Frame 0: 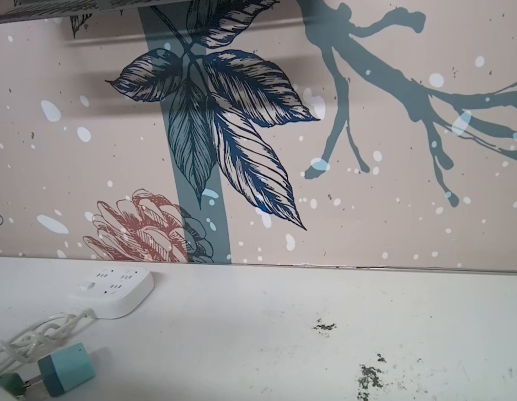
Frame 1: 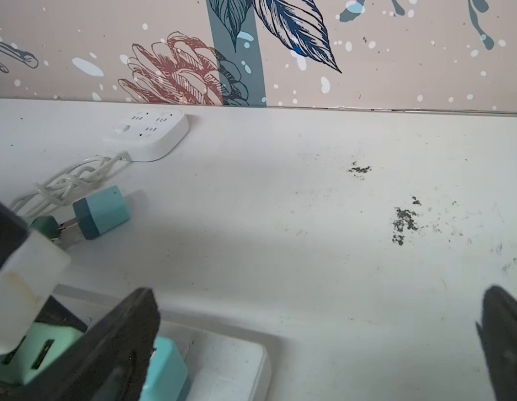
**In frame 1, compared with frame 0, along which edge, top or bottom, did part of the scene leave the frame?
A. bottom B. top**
B.

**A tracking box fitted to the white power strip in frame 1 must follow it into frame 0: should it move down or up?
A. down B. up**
A.

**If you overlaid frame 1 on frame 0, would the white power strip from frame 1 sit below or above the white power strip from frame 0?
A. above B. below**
A.

